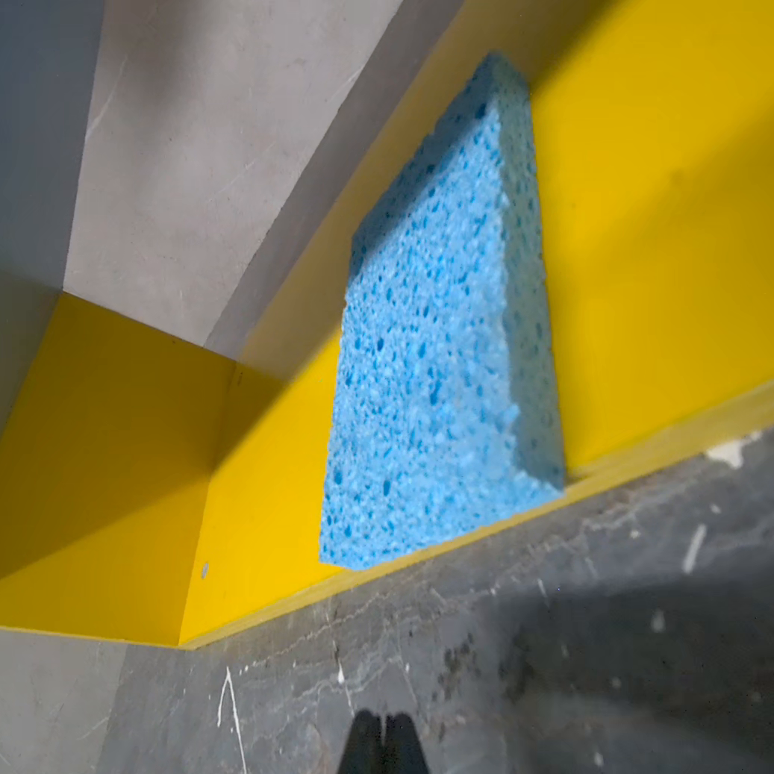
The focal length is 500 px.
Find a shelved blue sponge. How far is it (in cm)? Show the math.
Pixel: (439, 333)
Opposite edges: (439, 543), (480, 64)
Apparent size = √((480 − 439)² + (543 − 64)²) = 481 px
True size ≈ 12.2 cm
Depth = focal length × true size / apparent size = 500 × 12.2 / 481 = 12.7 cm
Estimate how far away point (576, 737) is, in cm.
9.1
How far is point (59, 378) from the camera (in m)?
0.313
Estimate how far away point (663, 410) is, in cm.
8.4
